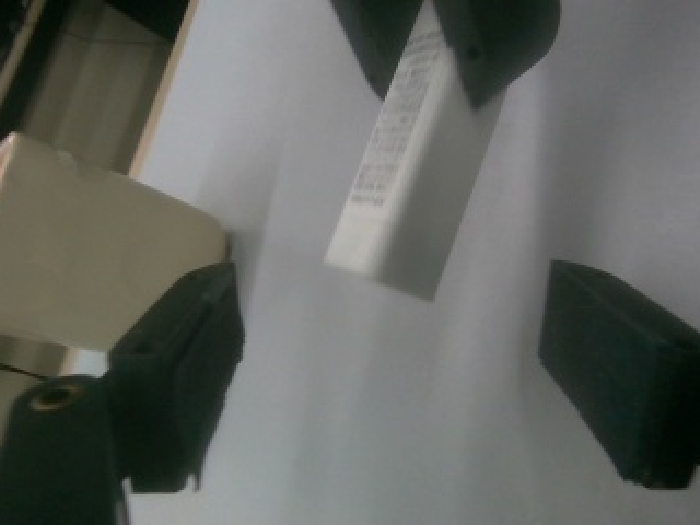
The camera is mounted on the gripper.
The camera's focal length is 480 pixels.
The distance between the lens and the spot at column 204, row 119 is 0.35 metres.
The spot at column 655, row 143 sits 0.13 metres from the camera.
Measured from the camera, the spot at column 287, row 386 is 0.20 metres away.
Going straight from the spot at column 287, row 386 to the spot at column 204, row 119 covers 0.24 metres.
